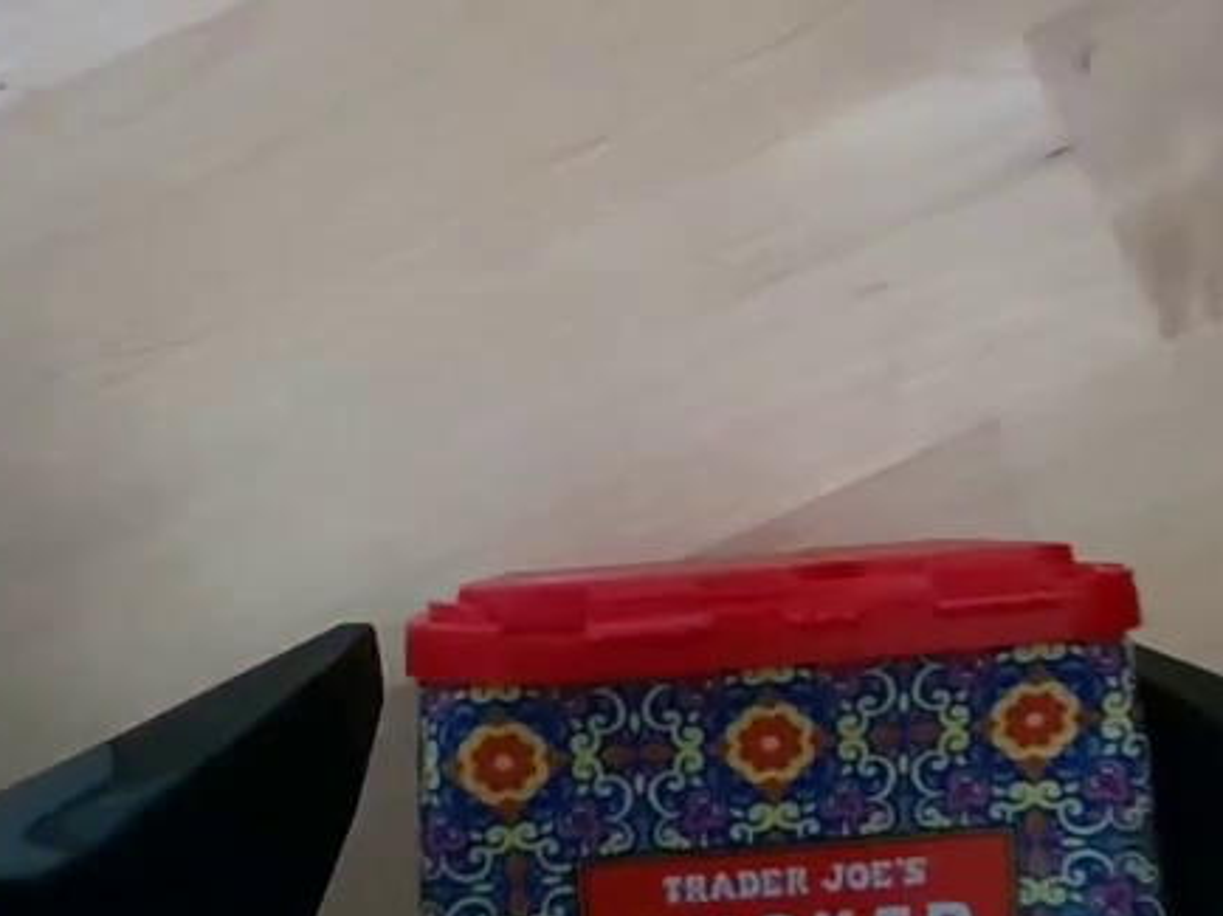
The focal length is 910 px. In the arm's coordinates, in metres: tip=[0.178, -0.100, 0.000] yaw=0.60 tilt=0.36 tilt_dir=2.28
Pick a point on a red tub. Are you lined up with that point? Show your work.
Red tub: at (773, 821)
Where the gripper would land: (721, 666)
Error right in the picture ≈ 0.003 m
Error up in the picture ≈ -0.008 m
Picture right, in the arm's axes = (cos(yaw), sin(yaw)) = (cos(0.60), sin(0.60)) = (0.825, 0.565)
Picture up, in the arm's axes = (-sin(yaw), cos(yaw)) = (-0.565, 0.825)
Move = error right · picture right + error up · picture up = 0.003 · (0.825, 0.565) + (-0.008) · (-0.565, 0.825) = (0.007, -0.005) m
Goal = tip + move = (0.178, -0.100) + (0.007, -0.005) = (0.185, -0.105) m
Distance to move = √(0.007² + (-0.005)²) = 0.009 m
Lined up (within 0.02 m)? 0.009 < 0.02, so yes
